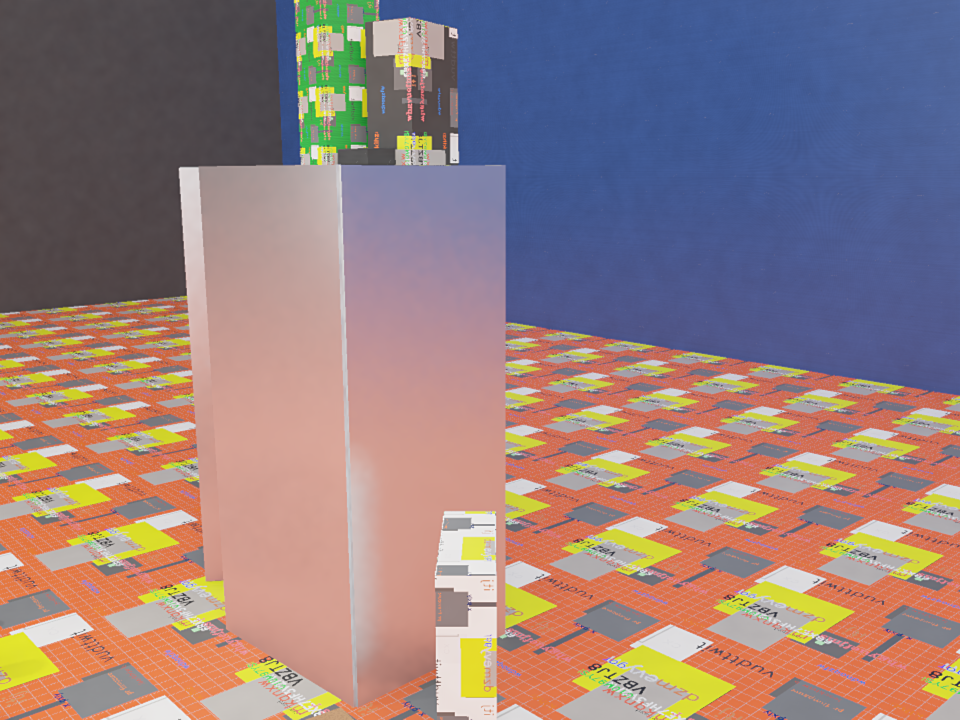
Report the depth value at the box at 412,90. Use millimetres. ~1035 mm
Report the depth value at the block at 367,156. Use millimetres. ~1012 mm
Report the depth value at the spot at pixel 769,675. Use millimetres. ~1124 mm
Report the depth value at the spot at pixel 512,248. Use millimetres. ~3685 mm
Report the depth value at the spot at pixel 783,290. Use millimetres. ~2848 mm
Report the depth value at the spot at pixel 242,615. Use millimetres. ~1208 mm
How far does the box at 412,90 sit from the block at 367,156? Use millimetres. ~92 mm
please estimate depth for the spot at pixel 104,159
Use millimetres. ~4249 mm
